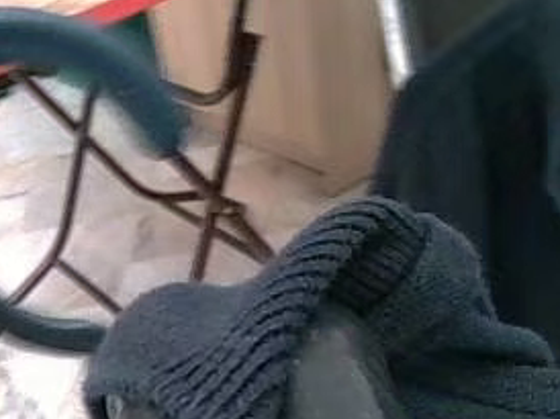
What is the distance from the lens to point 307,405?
0.068m

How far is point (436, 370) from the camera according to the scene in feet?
0.352

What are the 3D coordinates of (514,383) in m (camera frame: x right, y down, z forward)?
(0.031, 0.023, 0.113)

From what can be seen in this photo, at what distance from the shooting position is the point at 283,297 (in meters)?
0.081

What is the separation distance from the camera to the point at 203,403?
67 millimetres

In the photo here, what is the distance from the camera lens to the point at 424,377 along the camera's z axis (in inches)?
4.21

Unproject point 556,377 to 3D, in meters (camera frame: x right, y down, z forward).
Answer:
(0.037, 0.023, 0.117)

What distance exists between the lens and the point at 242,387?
0.069 metres

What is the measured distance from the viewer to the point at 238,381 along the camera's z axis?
0.069 m

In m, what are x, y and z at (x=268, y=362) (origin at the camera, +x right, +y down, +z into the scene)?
(-0.001, 0.014, 0.072)

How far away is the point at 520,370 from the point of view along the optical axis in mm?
114

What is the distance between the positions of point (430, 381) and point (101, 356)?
1.86 inches

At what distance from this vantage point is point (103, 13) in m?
0.647
